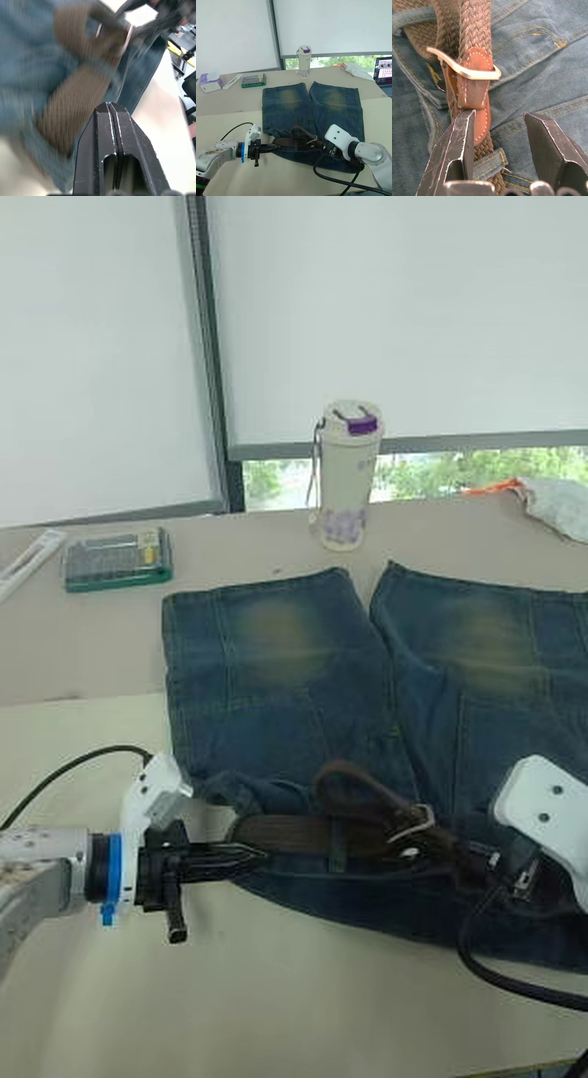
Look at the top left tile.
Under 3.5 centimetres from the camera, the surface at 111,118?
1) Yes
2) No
2) No
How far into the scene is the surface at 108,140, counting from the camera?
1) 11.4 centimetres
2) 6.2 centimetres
2) 6.2 centimetres
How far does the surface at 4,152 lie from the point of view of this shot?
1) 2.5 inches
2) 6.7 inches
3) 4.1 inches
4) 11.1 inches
3) 4.1 inches
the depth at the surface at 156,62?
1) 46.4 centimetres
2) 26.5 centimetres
2) 26.5 centimetres
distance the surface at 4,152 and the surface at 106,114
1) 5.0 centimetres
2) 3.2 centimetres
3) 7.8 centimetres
3) 7.8 centimetres
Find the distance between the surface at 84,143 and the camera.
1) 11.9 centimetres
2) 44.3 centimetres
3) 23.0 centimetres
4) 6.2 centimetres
4) 6.2 centimetres
